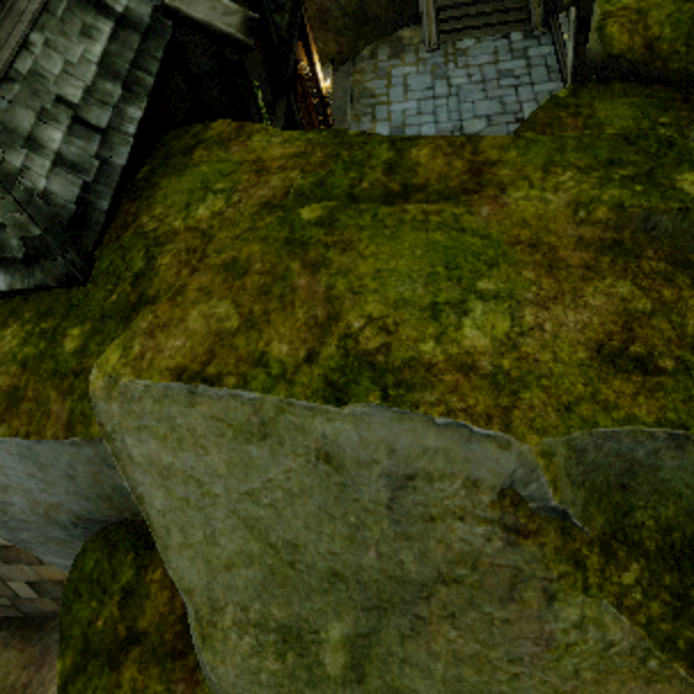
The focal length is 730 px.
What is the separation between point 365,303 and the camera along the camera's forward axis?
16.8 ft

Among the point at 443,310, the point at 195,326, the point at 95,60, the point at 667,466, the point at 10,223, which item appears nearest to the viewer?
the point at 667,466

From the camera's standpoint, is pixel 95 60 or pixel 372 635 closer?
pixel 372 635

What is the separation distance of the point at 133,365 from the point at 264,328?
101 cm

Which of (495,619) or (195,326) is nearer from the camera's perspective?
(495,619)

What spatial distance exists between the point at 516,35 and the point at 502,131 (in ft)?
17.5

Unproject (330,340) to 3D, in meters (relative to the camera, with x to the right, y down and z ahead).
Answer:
(-0.12, -0.07, 5.03)

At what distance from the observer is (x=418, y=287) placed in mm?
5154

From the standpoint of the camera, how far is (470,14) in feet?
86.3

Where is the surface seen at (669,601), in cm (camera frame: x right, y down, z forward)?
(192, 149, 460)

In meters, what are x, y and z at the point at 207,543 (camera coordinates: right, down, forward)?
(-1.06, 1.46, 5.64)

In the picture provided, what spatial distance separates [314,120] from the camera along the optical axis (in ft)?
69.8

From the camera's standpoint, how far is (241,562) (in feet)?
18.3

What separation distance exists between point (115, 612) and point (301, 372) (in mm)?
3580

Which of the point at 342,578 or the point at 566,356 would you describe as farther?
the point at 342,578

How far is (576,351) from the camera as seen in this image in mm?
4732

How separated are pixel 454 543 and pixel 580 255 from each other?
2.18 metres

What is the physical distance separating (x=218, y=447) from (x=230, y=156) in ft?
14.9

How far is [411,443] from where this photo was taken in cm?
467

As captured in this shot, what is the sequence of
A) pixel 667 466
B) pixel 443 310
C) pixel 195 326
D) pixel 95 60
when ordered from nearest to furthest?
pixel 667 466 → pixel 443 310 → pixel 195 326 → pixel 95 60

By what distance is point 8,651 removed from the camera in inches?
599

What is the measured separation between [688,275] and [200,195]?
5247mm

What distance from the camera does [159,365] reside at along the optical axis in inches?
208
